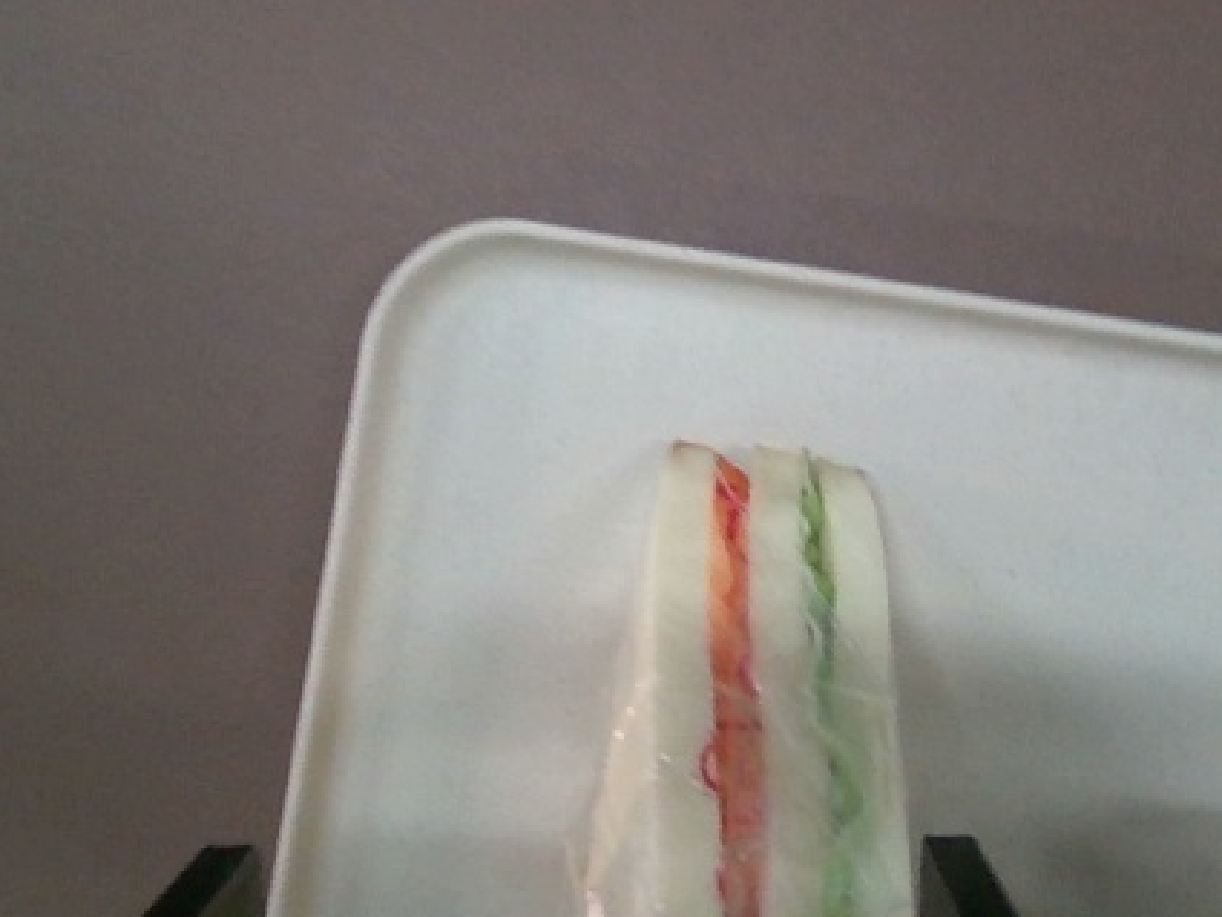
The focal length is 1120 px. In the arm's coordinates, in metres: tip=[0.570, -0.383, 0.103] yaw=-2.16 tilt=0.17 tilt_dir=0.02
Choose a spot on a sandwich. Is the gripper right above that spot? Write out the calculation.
Sandwich: at (760, 806)
Spot straight below the gripper: (621, 725)
Error right in the picture ≈ 0.025 m
Error up in the picture ≈ -0.011 m
Picture right, in the arm's axes = (cos(yaw), sin(yaw)) = (cos(-2.16), sin(-2.16)) = (-0.556, -0.831)
Picture up, in the arm's axes = (-sin(yaw), cos(yaw)) = (0.831, -0.556)
Move = error right * picture right + error up * picture up = 0.025 * (-0.556, -0.831) + (-0.011) * (0.831, -0.556) = (-0.023, -0.015) m
Goal = tip + move = (0.570, -0.383) + (-0.023, -0.015) = (0.547, -0.398) m
Length of the move = sqrt((-0.023)^2 + (-0.015)^2) = 0.027 m
Lined up (within 0.02 m)? 0.027 >= 0.02, so no
